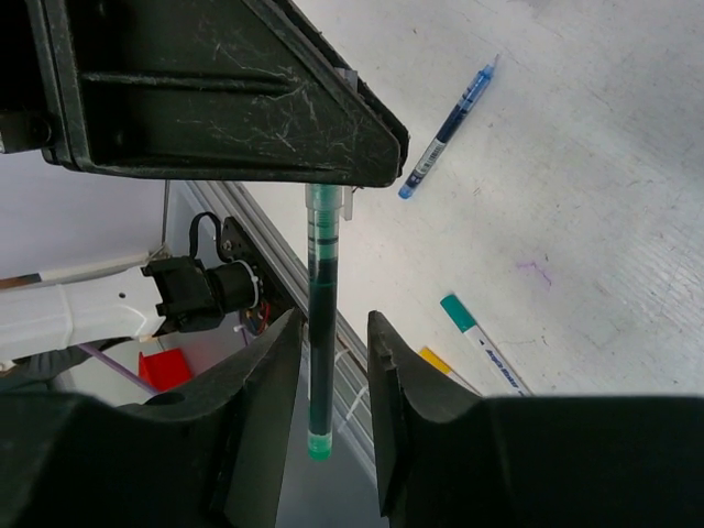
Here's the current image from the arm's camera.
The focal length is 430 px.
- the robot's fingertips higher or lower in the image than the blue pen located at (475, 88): lower
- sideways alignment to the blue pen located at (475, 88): right: 86 millimeters
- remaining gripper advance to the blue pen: 190 millimeters
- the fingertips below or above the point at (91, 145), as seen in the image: below
